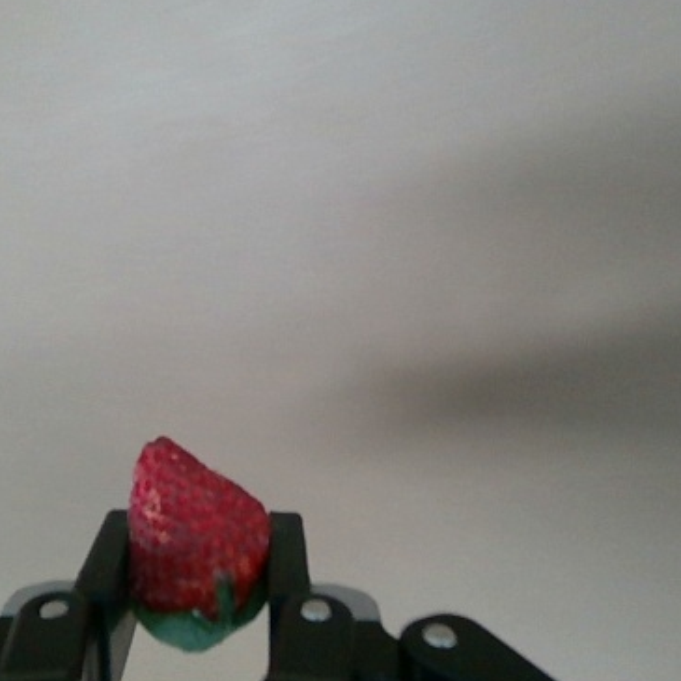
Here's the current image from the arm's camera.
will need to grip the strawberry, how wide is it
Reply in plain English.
The strawberry has a width of 2.7 cm.
